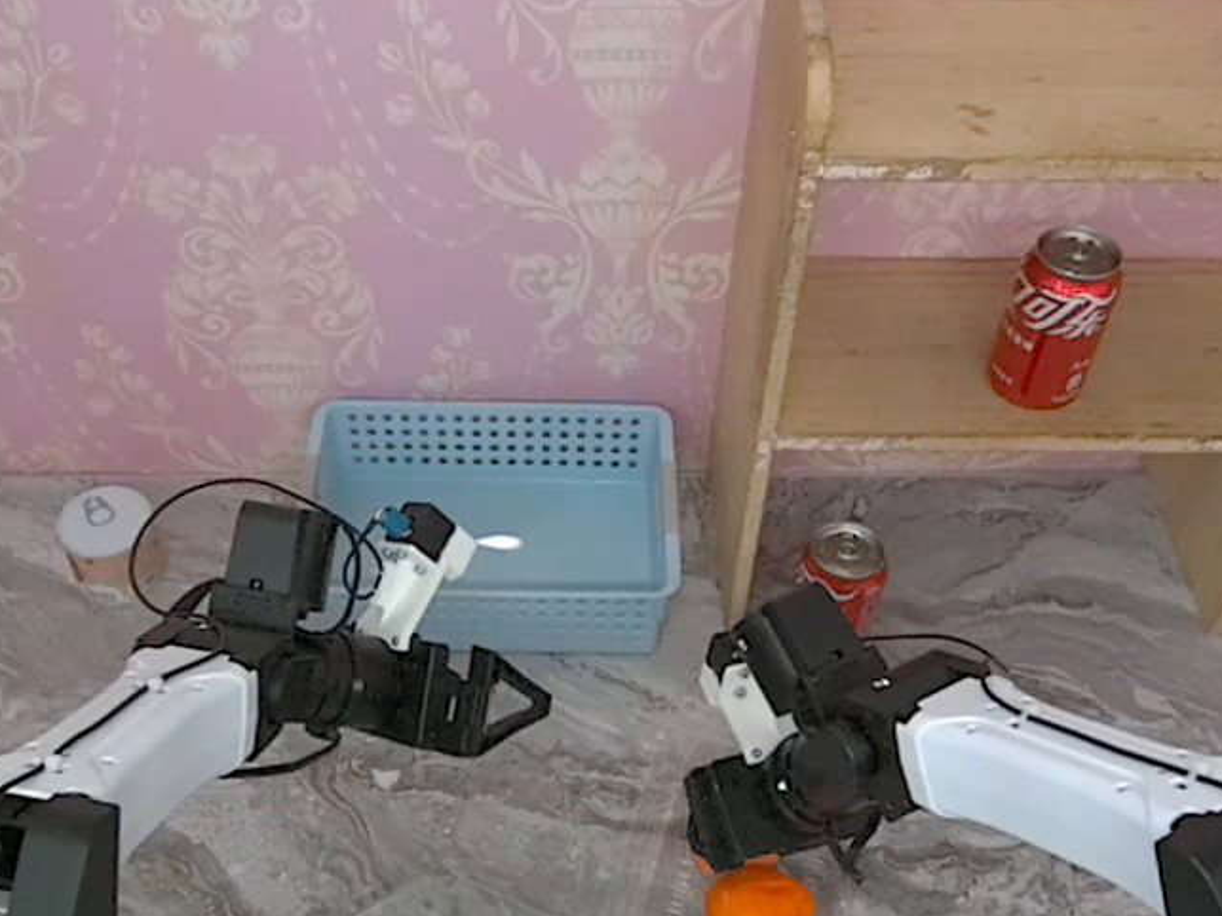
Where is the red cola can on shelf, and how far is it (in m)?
(1044, 358), 0.949 m
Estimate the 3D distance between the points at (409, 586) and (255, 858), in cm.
25.5
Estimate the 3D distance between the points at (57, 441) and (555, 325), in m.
0.46
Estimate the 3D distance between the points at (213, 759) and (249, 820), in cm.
34.6
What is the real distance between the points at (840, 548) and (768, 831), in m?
0.25
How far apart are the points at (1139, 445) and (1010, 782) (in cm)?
42.1
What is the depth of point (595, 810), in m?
1.02
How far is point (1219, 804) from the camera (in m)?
0.55
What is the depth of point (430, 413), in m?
1.19
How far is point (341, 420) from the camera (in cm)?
118.0
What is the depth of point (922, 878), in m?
0.99
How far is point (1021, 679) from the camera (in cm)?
109.8
